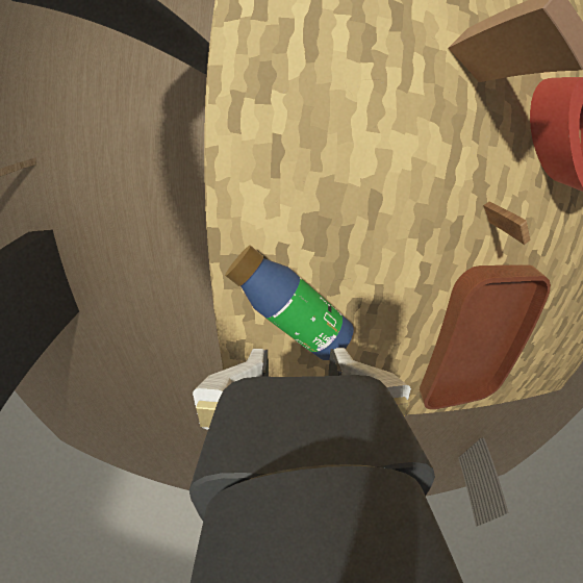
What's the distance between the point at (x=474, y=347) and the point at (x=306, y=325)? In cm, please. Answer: 21.8 cm
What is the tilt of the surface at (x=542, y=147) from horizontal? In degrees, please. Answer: 90°
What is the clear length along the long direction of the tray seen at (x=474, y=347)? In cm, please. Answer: 19.3 cm
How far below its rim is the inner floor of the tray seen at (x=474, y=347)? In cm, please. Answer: 1.9 cm
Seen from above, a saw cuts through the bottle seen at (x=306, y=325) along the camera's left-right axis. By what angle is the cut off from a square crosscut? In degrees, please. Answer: 50°
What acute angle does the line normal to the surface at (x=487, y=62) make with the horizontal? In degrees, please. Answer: 0°
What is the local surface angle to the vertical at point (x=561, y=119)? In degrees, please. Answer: 0°
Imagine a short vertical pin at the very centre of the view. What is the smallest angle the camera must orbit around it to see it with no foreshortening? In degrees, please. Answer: 58°
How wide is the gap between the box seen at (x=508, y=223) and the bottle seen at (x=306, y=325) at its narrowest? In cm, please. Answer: 15.7 cm
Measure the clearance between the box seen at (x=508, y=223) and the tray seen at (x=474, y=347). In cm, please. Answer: 4.4 cm
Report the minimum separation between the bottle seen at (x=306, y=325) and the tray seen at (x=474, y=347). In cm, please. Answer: 10.3 cm
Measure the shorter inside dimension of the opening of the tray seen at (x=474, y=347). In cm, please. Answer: 12.0 cm
